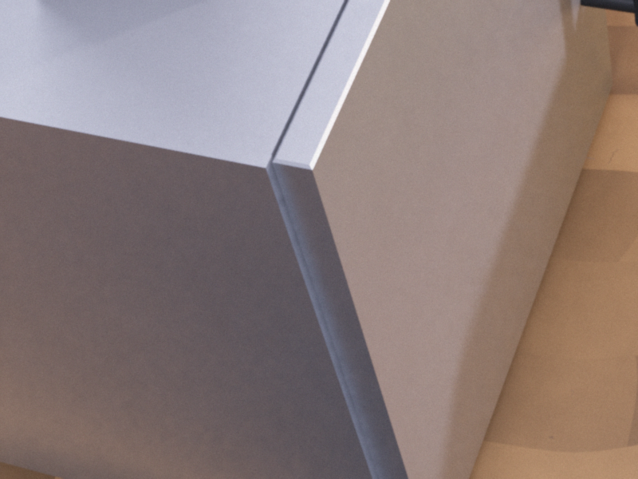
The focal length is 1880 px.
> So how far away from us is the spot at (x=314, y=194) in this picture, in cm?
60.7cm
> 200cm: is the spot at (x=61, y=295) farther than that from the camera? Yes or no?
no
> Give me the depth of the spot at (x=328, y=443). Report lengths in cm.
75.1cm
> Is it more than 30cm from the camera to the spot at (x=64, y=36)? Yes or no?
yes
